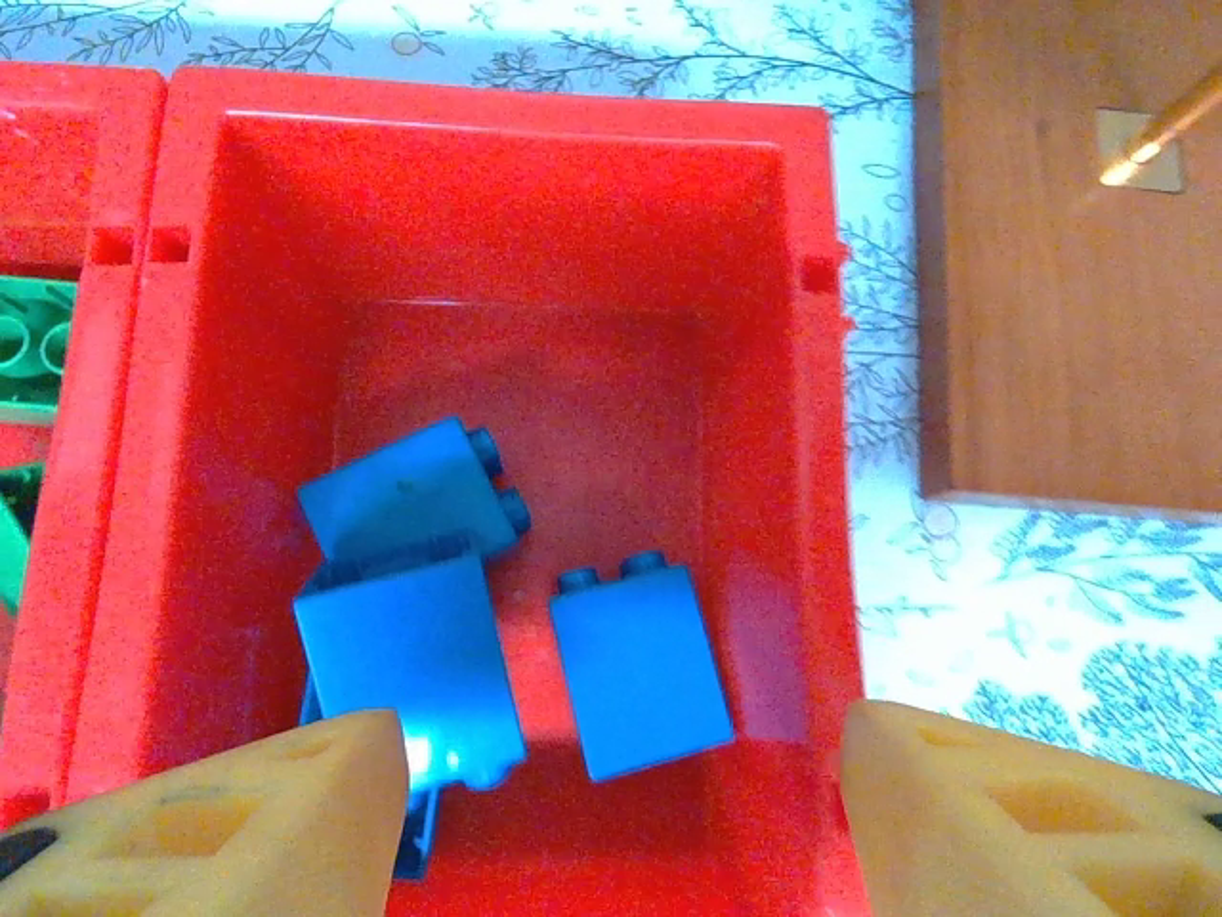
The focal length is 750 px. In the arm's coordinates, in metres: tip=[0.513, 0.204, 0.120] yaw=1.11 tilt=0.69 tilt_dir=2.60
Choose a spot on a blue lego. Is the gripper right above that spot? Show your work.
Blue lego: pixel (646, 698)
Where the gripper would land: (601, 704)
Error right in the image ≈ 0.009 m
Error up in the image ≈ 0.001 m
Image right, in the arm's axes = (cos(yaw), sin(yaw)) = (cos(1.11), sin(1.11)) = (0.445, 0.896)
Image up, in the arm's axes = (-sin(yaw), cos(yaw)) = (-0.896, 0.445)
Move = error right * image right + error up * image up = 0.009 * (0.445, 0.896) + 0.001 * (-0.896, 0.445) = (0.003, 0.009) m
Goal = tip + move = (0.513, 0.204) + (0.003, 0.009) = (0.516, 0.213) m
Length of the move = sqrt(0.003^2 + 0.009^2) = 0.009 m
Lined up (within 0.02 m)? 0.009 < 0.02, so yes
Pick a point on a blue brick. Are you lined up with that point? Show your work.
Blue brick: pixel (405, 640)
Where the gripper would land: (601, 704)
Error right in the image ≈ -0.036 m
Error up in the image ≈ 0.014 m
Image right, in the arm's axes = (cos(yaw), sin(yaw)) = (cos(1.11), sin(1.11)) = (0.445, 0.896)
Image up, in the arm's axes = (-sin(yaw), cos(yaw)) = (-0.896, 0.445)
Move = error right * image right + error up * image up = -0.036 * (0.445, 0.896) + 0.014 * (-0.896, 0.445) = (-0.029, -0.026) m
Goal = tip + move = (0.513, 0.204) + (-0.029, -0.026) = (0.484, 0.178) m
Length of the move = sqrt((-0.029)^2 + (-0.026)^2) = 0.039 m
Lined up (within 0.02 m)? 0.039 >= 0.02, so no
